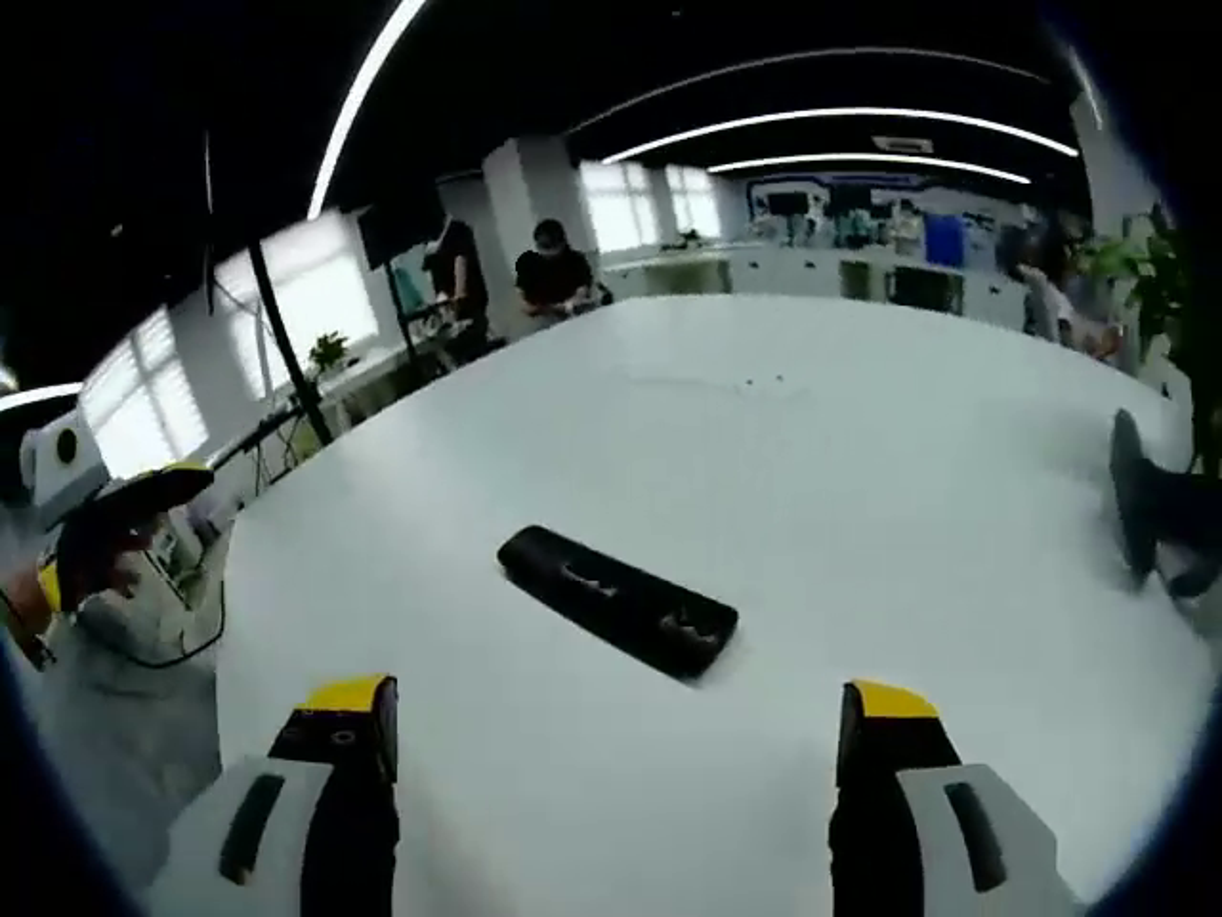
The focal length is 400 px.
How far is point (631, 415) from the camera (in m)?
0.410
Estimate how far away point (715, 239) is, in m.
4.056
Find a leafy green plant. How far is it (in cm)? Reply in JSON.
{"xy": [329, 352], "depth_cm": 207.7}
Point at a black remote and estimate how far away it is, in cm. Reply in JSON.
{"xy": [646, 616], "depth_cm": 18.2}
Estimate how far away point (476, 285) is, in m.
1.809
